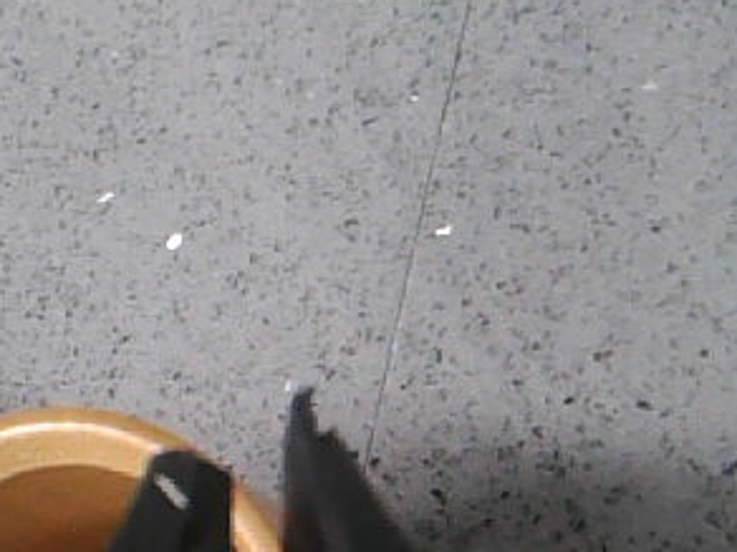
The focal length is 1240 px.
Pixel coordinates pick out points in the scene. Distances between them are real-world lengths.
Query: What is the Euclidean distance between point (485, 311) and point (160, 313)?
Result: ~88 millimetres.
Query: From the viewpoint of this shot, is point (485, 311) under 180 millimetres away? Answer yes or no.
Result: No.
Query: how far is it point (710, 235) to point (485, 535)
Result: ~87 millimetres.
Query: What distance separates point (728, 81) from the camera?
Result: ~313 millimetres.
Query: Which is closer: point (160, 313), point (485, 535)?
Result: Point (485, 535).
